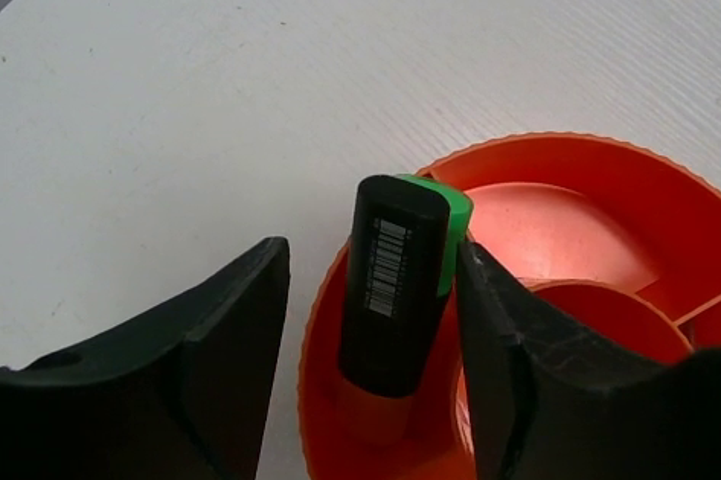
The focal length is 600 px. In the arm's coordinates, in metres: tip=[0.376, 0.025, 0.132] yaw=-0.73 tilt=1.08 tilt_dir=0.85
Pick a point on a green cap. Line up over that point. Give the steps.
Green cap: at (395, 281)
Spot straight below the gripper: (370, 254)
Offset right in the image ≈ 0.007 m
Offset up in the image ≈ -0.006 m
Image right, in the arm's axes = (cos(yaw), sin(yaw)) = (cos(-0.73), sin(-0.73)) = (0.745, -0.667)
Image up, in the arm's axes = (-sin(yaw), cos(yaw)) = (0.667, 0.745)
Move = offset right × image right + offset up × image up = 0.007 × (0.745, -0.667) + (-0.006) × (0.667, 0.745) = (0.001, -0.009) m
New position = tip + move = (0.376, 0.025) + (0.001, -0.009) = (0.377, 0.016) m
Distance to move = √(0.001² + (-0.009)²) = 0.009 m
Lined up before the move (within 0.02 m)? 0.009 < 0.02, so yes
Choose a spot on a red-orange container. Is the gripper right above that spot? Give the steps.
Red-orange container: at (633, 157)
Spot straight below the gripper: (370, 254)
Offset right in the image ≈ 0.078 m
Offset up in the image ≈ 0.031 m
Image right, in the arm's axes = (cos(yaw), sin(yaw)) = (cos(-0.73), sin(-0.73)) = (0.745, -0.667)
Image up, in the arm's axes = (-sin(yaw), cos(yaw)) = (0.667, 0.745)
Move = offset right × image right + offset up × image up = 0.078 × (0.745, -0.667) + 0.031 × (0.667, 0.745) = (0.079, -0.029) m
New position = tip + move = (0.376, 0.025) + (0.079, -0.029) = (0.455, -0.004) m
Distance to move = √(0.079² + (-0.029)²) = 0.084 m
Lined up (within 0.02 m)? 0.084 ≥ 0.02, so no
